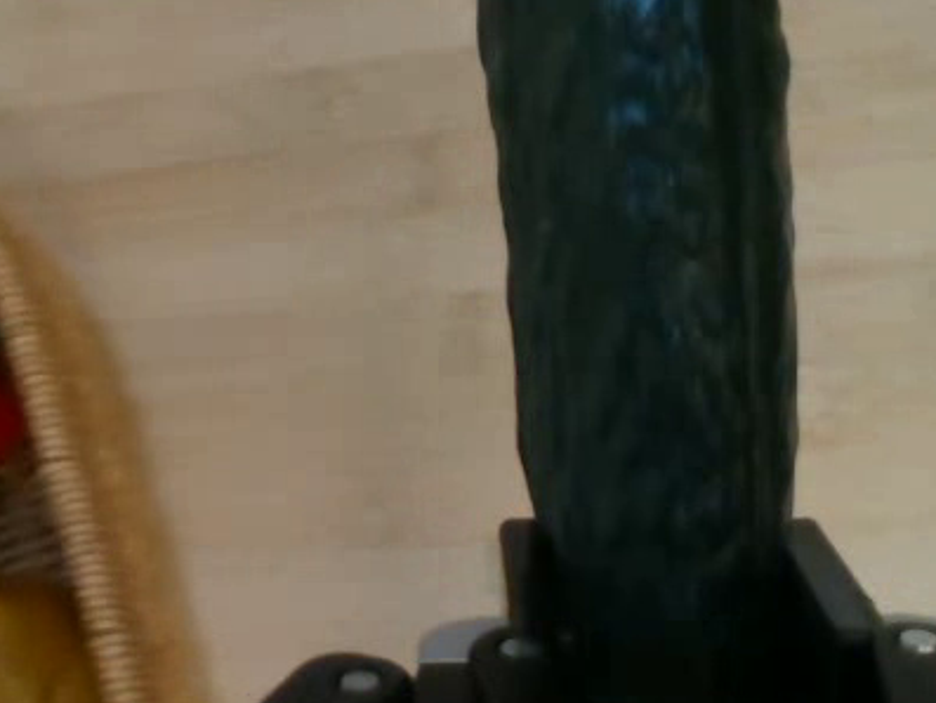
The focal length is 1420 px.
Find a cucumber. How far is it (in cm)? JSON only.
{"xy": [633, 55], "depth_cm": 14.5}
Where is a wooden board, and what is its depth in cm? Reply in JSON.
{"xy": [241, 133], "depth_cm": 44.9}
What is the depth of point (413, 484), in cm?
40.9
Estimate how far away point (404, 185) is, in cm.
42.6
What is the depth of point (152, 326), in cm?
44.8
